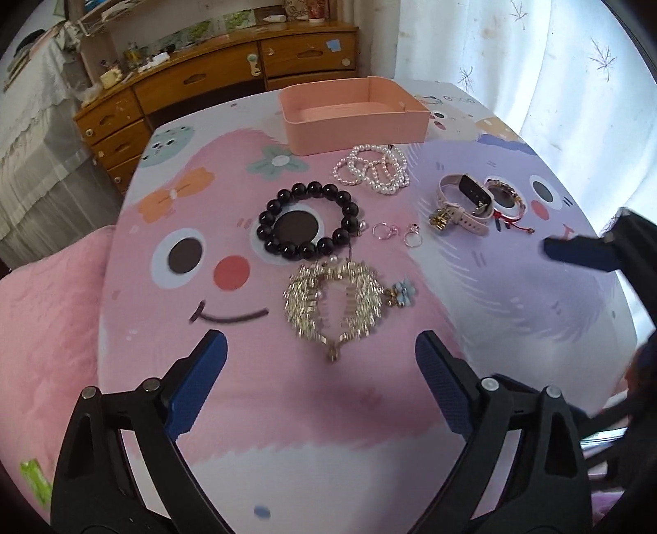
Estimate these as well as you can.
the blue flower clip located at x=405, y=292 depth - 192 millimeters.
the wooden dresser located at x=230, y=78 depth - 688 millimeters.
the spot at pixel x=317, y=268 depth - 207 millimeters.
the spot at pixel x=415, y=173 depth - 264 millimeters.
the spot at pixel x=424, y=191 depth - 250 millimeters.
